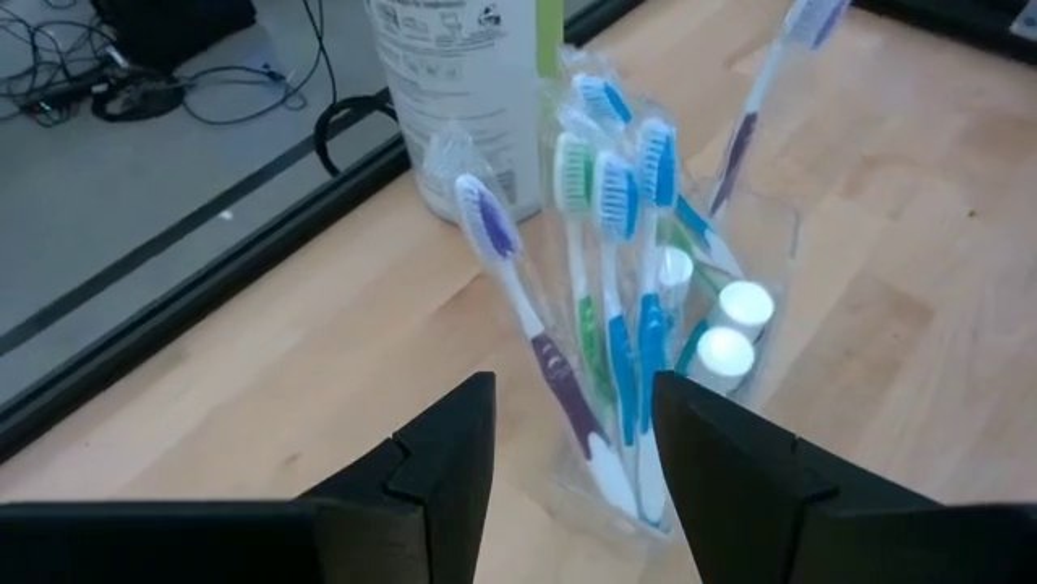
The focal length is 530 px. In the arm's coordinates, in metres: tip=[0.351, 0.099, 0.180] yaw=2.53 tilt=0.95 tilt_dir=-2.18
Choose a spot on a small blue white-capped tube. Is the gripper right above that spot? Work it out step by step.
Small blue white-capped tube: at (725, 354)
Going straight down, the gripper lands at: (546, 543)
Error right in the image ≈ 0.069 m
Error up in the image ≈ 0.053 m
Image right, in the arm's axes = (cos(yaw), sin(yaw)) = (cos(2.53), sin(2.53)) = (-0.819, 0.574)
Image up, in the arm's axes = (-sin(yaw), cos(yaw)) = (-0.574, -0.819)
Move = error right × image right + error up × image up = 0.069 × (-0.819, 0.574) + 0.053 × (-0.574, -0.819) = (-0.087, -0.004) m
Goal = tip + move = (0.351, 0.099) + (-0.087, -0.004) = (0.264, 0.095) m
Length of the move = √((-0.087)² + (-0.004)²) = 0.087 m
Lined up (within 0.02 m)? 0.087 ≥ 0.02, so no
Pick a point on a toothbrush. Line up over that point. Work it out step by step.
Toothbrush: at (491, 229)
Going straight down, the gripper lands at: (546, 543)
Error right in the image ≈ -0.020 m
Error up in the image ≈ 0.067 m
Image right, in the arm's axes = (cos(yaw), sin(yaw)) = (cos(2.53), sin(2.53)) = (-0.819, 0.574)
Image up, in the arm's axes = (-sin(yaw), cos(yaw)) = (-0.574, -0.819)
Move = error right × image right + error up × image up = -0.020 × (-0.819, 0.574) + 0.067 × (-0.574, -0.819) = (-0.022, -0.066) m
Goal = tip + move = (0.351, 0.099) + (-0.022, -0.066) = (0.329, 0.033) m
Length of the move = √((-0.022)² + (-0.066)²) = 0.070 m
Lined up to begin with (within 0.02 m)? 0.070 ≥ 0.02, so no
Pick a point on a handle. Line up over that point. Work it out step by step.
Handle: at (621, 354)
Going straight down, the gripper lands at: (546, 543)
Error right in the image ≈ 0.028 m
Error up in the image ≈ 0.054 m
Image right, in the arm's axes = (cos(yaw), sin(yaw)) = (cos(2.53), sin(2.53)) = (-0.819, 0.574)
Image up, in the arm's axes = (-sin(yaw), cos(yaw)) = (-0.574, -0.819)
Move = error right × image right + error up × image up = 0.028 × (-0.819, 0.574) + 0.054 × (-0.574, -0.819) = (-0.054, -0.028) m
Goal = tip + move = (0.351, 0.099) + (-0.054, -0.028) = (0.297, 0.071) m
Length of the move = √((-0.054)² + (-0.028)²) = 0.061 m
Lined up to begin with (within 0.02 m)? 0.061 ≥ 0.02, so no
